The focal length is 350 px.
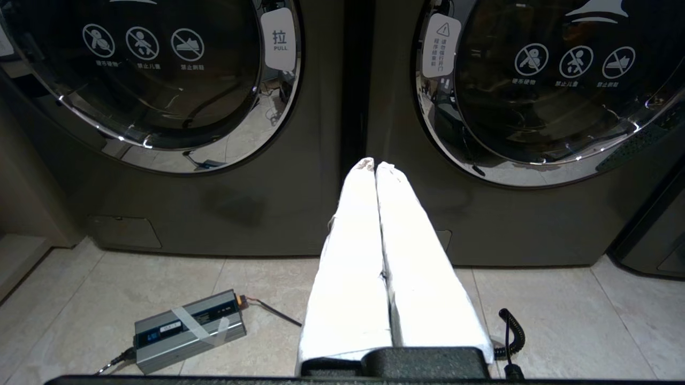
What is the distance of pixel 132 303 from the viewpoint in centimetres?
86.5

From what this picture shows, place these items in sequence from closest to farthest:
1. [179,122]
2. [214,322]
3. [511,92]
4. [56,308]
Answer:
[511,92] < [179,122] < [214,322] < [56,308]

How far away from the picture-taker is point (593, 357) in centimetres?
78.0

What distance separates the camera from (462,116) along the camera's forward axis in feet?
2.155

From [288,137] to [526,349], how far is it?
706mm

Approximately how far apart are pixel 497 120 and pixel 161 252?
0.905 meters

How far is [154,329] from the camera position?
0.754 metres

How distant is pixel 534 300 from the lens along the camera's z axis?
89.0cm

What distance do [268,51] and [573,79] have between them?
53.3 centimetres

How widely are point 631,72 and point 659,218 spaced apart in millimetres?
438

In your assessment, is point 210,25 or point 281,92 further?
point 281,92

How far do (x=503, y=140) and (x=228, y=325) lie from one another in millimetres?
693

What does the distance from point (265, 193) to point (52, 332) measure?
0.590m

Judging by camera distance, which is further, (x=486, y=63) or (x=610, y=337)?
(x=610, y=337)

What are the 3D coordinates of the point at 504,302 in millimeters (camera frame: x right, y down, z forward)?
(404, 268, 882)

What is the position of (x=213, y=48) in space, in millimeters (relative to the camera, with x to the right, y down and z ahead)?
(-221, -253, 602)

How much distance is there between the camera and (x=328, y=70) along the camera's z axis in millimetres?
636

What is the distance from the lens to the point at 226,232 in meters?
0.889

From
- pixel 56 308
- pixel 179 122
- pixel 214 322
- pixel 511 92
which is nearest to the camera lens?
pixel 511 92

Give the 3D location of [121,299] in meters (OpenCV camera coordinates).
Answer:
(-0.552, 0.258, 0.873)

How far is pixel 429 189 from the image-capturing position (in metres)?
0.776

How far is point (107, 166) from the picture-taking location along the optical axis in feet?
2.524

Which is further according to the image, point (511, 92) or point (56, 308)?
point (56, 308)
